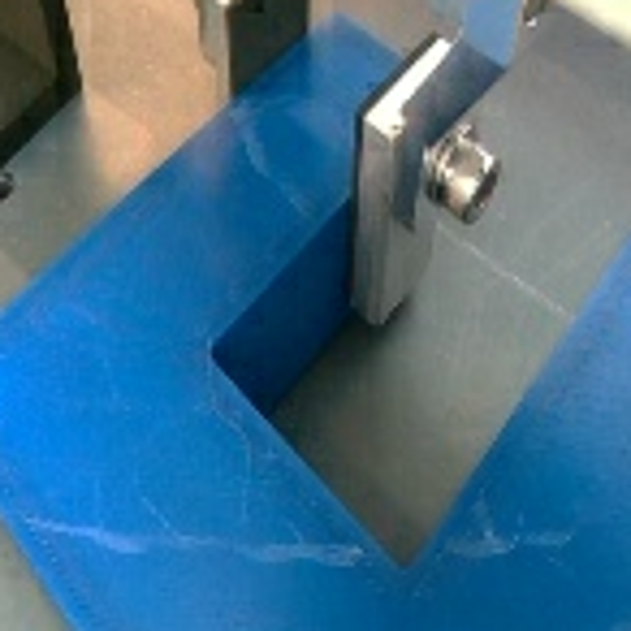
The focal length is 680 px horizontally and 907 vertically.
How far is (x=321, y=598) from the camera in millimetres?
91

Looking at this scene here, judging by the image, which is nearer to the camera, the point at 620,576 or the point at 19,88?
the point at 620,576

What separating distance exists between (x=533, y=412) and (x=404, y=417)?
0.038 metres

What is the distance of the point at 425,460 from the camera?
0.135 metres

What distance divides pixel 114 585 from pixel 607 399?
0.076m

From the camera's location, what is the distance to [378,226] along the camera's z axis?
12.2cm

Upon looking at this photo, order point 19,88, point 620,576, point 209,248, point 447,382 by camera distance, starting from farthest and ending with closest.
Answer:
point 19,88, point 447,382, point 209,248, point 620,576

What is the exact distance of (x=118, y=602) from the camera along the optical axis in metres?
0.090

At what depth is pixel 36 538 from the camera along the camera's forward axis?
0.309 ft

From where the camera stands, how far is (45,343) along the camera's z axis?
11.0cm

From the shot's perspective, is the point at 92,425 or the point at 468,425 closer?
the point at 92,425

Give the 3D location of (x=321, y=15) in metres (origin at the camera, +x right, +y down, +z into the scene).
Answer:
(0.002, -0.064, 0.194)

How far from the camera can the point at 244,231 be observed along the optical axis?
0.400 feet

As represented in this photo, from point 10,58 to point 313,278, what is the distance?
0.325ft

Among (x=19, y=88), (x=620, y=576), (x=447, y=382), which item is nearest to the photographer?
(x=620, y=576)

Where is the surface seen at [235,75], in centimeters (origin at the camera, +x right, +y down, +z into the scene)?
(-1.6, -3.6, 13.7)

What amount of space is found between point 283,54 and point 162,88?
4.8 cm

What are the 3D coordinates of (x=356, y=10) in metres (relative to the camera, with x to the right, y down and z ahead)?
(0.012, -0.065, 0.195)

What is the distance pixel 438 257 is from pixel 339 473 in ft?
0.158

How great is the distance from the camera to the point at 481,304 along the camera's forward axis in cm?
15.3

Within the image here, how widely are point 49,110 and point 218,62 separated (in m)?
0.057

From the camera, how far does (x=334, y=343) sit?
0.479 ft
